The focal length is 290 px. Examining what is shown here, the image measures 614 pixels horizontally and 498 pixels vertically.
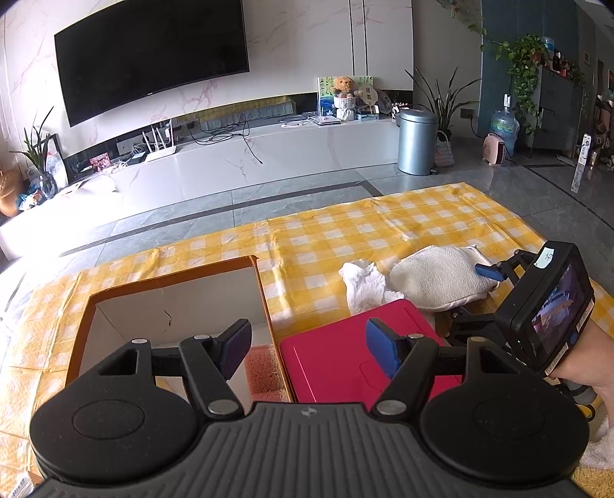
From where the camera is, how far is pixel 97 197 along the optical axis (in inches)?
54.22

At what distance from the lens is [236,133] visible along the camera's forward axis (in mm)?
1560

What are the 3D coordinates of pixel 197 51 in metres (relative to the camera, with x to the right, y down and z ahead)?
(-0.610, -1.129, 1.206)

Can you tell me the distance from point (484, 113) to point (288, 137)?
187.1 cm

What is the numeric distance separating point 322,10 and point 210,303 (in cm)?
187.0

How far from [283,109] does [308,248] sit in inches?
60.47

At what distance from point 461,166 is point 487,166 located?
11.16 inches

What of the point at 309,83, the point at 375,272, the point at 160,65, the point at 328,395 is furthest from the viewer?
the point at 309,83

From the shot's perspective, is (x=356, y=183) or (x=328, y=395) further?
(x=356, y=183)

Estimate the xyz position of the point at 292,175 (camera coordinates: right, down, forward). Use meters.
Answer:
(-0.092, -0.484, 1.687)

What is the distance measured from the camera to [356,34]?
144.0cm

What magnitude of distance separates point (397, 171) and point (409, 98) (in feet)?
2.139

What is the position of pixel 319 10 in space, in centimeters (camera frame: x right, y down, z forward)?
(7.1, -151.7, 129.2)

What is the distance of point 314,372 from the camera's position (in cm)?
18.3

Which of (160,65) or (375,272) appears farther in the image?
(160,65)

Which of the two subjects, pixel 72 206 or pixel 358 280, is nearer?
pixel 358 280

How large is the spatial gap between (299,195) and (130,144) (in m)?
1.161

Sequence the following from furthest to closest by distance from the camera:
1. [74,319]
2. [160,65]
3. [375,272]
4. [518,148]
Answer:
[518,148] > [160,65] > [74,319] > [375,272]

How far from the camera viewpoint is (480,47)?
1.594m

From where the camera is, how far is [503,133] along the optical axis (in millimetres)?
1912

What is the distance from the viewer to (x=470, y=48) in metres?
1.606

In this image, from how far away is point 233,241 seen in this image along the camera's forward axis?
1.679ft

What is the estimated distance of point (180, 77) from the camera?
4.163 feet
